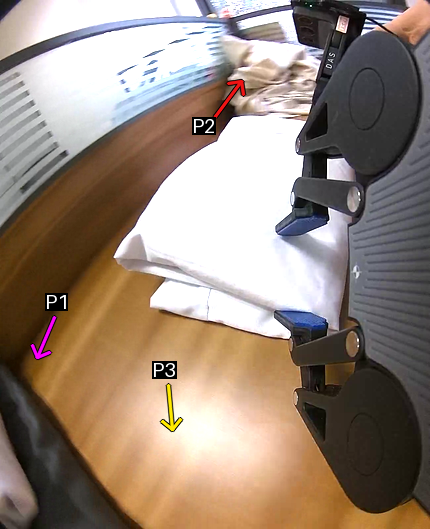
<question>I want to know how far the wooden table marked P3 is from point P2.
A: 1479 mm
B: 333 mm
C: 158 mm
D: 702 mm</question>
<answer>D</answer>
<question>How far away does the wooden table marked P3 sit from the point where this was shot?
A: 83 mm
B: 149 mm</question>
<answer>B</answer>
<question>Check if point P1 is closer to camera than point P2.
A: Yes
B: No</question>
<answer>A</answer>
